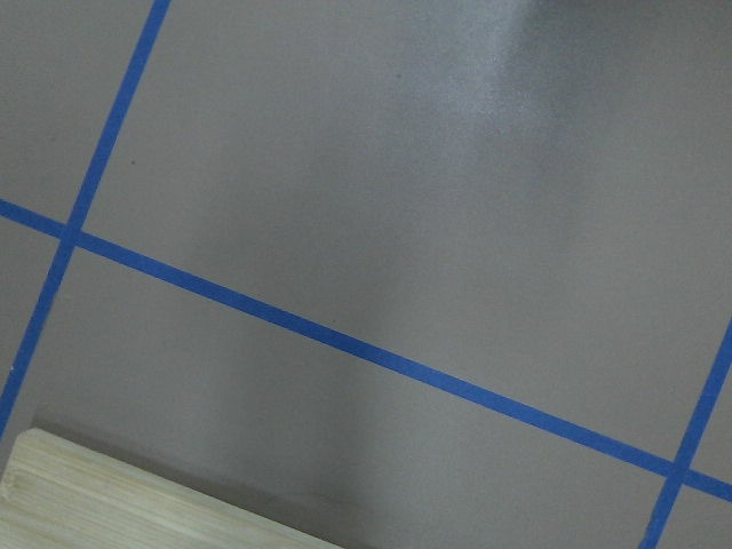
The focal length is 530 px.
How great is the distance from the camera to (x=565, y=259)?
12.78 inches

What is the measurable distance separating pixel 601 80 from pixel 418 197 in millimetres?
133

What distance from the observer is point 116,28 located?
1.101 ft

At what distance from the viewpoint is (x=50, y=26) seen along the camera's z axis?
337mm

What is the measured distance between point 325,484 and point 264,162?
204 mm

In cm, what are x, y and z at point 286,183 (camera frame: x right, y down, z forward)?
(-5.1, -5.6, 33.1)

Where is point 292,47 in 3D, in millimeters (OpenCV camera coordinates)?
(-47, -141, 332)

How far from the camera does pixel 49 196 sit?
336mm

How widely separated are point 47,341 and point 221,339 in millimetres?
112

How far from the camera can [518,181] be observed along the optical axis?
0.33m

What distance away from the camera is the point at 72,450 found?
12.64 inches

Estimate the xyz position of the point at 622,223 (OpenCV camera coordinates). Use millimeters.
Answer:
(156, -30, 324)

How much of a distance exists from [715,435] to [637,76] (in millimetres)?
225

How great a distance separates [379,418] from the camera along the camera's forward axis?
328 mm

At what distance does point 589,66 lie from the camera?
12.81 inches

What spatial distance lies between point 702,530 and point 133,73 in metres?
0.45

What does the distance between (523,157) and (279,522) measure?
27.2 centimetres

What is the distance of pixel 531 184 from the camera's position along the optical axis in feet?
1.07
